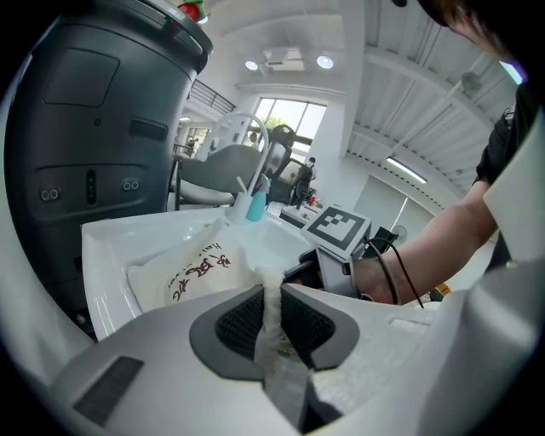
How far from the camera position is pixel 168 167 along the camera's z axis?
37.7 centimetres

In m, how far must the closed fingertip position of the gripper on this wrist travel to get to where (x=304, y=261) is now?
0.04

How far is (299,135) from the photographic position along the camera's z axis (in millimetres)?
4777

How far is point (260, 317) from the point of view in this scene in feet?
0.29

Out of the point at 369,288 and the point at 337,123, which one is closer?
the point at 369,288

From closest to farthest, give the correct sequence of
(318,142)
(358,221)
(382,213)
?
(358,221), (382,213), (318,142)

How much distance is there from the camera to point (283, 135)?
1.07 m

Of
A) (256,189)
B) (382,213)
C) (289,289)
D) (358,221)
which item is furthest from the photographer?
(382,213)

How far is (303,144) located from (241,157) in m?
5.20

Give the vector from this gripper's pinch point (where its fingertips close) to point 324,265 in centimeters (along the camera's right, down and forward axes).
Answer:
(4.5, -0.9, 0.4)

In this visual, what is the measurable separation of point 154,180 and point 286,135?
113.8 centimetres

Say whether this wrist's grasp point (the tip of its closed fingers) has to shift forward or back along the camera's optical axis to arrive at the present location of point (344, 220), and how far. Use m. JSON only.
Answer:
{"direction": "forward", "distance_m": 0.027}

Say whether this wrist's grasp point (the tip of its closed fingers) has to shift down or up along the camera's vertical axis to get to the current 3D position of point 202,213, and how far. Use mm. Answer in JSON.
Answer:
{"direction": "up", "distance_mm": 72}

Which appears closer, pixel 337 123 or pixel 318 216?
pixel 318 216

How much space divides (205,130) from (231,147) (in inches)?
247.56

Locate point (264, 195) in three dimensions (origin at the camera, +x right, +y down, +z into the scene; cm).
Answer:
(-2.4, -10.4, 56.0)

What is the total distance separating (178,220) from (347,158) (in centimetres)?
504.2

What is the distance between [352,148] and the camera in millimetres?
3531

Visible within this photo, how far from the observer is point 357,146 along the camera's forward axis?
10.664 ft

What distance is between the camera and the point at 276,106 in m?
4.93

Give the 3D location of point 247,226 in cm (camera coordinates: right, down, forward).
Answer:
(-9.1, 3.3, 51.5)

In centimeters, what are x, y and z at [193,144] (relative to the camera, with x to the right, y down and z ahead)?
(-319.0, -313.7, 448.7)

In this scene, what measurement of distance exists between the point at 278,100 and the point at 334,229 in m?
7.34

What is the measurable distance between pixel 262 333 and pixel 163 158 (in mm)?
524

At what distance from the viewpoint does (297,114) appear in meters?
4.62

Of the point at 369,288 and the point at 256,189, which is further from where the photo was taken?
the point at 256,189

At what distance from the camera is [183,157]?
557 mm
